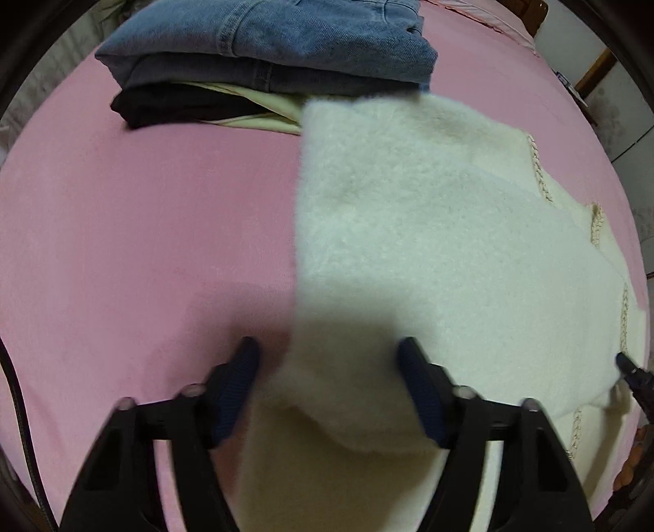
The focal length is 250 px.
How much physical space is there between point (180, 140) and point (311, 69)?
0.375 feet

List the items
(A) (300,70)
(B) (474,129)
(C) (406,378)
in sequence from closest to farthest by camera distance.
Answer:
(C) (406,378) → (A) (300,70) → (B) (474,129)

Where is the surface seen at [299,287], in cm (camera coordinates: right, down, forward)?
(-1.3, 0.5, 12.7)

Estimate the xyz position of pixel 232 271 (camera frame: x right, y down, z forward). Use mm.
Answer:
(-52, -3, 133)

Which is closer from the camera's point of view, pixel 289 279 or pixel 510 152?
pixel 289 279

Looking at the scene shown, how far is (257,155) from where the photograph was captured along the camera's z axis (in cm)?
15.4

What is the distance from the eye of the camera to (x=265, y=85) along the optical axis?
0.13 metres

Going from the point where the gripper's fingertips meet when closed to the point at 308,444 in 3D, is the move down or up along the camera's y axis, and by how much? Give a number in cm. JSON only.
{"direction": "down", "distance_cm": 4.8}

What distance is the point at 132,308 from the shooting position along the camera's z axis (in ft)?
0.40

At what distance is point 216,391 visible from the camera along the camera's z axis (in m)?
0.07

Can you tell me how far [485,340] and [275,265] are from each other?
0.13m

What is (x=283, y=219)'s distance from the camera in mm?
143

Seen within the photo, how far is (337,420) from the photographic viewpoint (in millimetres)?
106

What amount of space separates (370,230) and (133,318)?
15.0 cm

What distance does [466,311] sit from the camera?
12.2 cm

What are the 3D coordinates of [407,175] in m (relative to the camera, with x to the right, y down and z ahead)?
(0.048, -0.060, 0.133)

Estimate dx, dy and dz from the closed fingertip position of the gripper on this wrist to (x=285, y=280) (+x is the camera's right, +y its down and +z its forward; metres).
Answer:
(-0.021, -0.033, 0.003)

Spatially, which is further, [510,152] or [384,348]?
[510,152]

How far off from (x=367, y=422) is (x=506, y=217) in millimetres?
164

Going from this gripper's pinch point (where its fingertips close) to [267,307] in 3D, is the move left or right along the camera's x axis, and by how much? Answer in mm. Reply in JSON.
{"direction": "left", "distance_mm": 30}

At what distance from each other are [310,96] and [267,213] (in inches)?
3.56

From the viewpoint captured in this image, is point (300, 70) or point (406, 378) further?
point (300, 70)

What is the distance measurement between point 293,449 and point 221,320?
0.08m

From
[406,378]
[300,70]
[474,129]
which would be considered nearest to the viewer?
[406,378]

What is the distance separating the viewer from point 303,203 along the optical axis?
129 millimetres

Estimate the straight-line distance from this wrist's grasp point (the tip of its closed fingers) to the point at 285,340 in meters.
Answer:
0.02

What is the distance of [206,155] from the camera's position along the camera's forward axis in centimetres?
15.2
